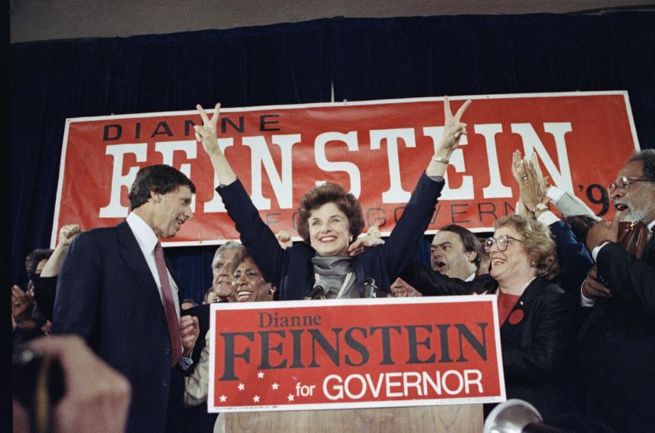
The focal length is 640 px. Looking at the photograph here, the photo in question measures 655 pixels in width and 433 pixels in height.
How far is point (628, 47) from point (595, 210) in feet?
3.76

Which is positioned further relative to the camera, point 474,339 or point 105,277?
point 105,277

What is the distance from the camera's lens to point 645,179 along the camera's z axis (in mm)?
2443

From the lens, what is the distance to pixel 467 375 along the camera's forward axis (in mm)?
1542

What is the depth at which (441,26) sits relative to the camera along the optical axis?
3.84 m

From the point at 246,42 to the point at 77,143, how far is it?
3.79 feet

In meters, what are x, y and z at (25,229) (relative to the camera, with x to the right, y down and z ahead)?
(-1.66, 0.07, 3.50)

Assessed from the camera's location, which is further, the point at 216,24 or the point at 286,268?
the point at 216,24

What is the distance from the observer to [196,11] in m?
3.88

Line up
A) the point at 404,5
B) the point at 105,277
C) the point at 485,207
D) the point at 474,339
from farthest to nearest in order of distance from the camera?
the point at 404,5 > the point at 485,207 > the point at 105,277 > the point at 474,339

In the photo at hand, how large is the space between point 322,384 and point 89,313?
0.82 metres

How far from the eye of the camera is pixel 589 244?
2158 millimetres

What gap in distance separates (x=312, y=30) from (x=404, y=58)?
585mm

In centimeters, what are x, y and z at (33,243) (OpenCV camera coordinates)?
(-162, 15, 351)

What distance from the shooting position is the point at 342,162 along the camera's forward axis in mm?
3430

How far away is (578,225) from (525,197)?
0.80 ft

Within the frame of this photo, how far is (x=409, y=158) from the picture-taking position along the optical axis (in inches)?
135

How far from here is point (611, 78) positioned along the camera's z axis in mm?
3660

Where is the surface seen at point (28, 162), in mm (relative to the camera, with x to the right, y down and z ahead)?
(-1725, -309, 3680)

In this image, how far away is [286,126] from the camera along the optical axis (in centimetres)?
352

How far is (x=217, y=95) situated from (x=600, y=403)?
2.63 meters

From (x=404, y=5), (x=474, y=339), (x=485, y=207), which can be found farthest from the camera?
(x=404, y=5)
